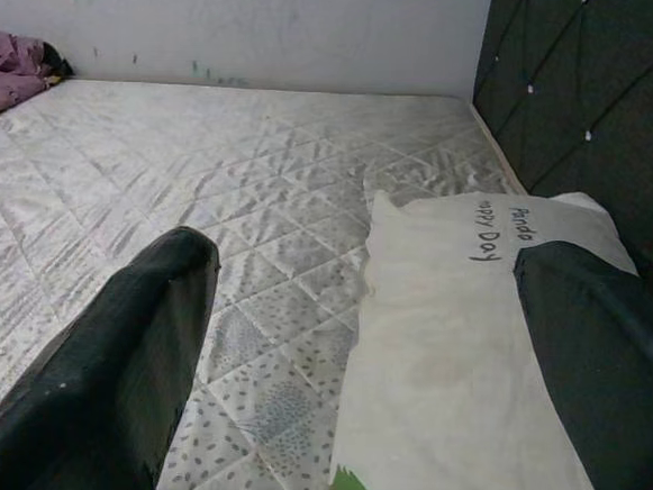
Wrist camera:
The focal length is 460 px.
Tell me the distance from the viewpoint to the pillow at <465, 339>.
Approximately 39.9cm.

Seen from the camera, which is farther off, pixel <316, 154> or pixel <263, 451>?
The farther one is pixel <316, 154>.

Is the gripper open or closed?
The gripper is open, with its two fingers wide apart.

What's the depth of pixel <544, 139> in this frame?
About 83.4cm.

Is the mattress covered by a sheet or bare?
The mattress looks bare, with its quilted surface showing.

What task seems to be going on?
Handling or arranging a pillow on a bed

